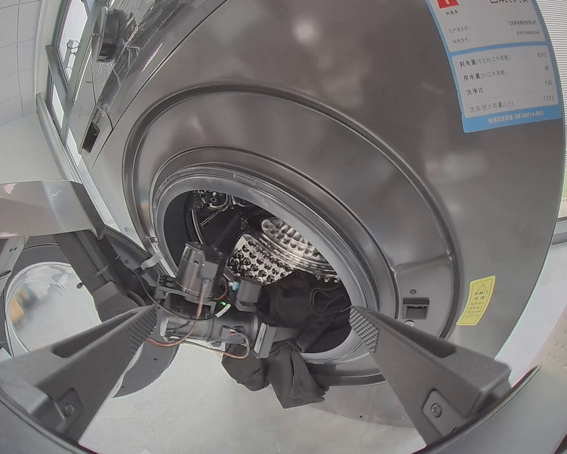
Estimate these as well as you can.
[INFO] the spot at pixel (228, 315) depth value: 0.239 m
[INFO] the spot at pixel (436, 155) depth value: 0.092 m
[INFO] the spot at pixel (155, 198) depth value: 0.231 m
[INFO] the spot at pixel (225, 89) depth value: 0.116 m
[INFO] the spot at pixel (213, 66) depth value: 0.106 m
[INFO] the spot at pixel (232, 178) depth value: 0.161 m
